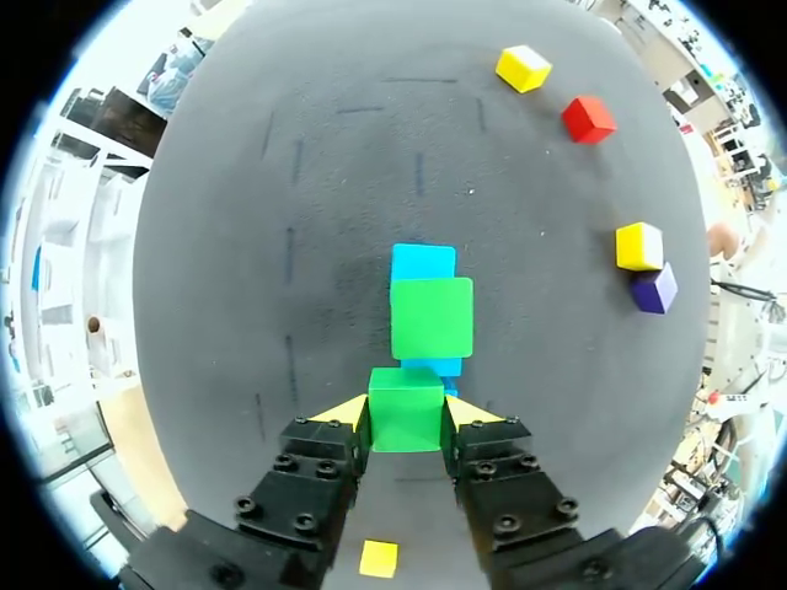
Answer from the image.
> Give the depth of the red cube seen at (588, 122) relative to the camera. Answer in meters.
Relative to the camera, the red cube seen at (588, 122) sits at a depth of 0.120 meters.
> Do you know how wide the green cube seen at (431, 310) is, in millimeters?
From the image, the width of the green cube seen at (431, 310) is estimated at 30 millimeters.
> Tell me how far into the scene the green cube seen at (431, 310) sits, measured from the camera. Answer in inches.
Looking through the camera, the green cube seen at (431, 310) is about 3.7 inches away.
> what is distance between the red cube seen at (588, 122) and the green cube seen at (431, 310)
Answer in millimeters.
Between the red cube seen at (588, 122) and the green cube seen at (431, 310), the distance is 188 millimeters.
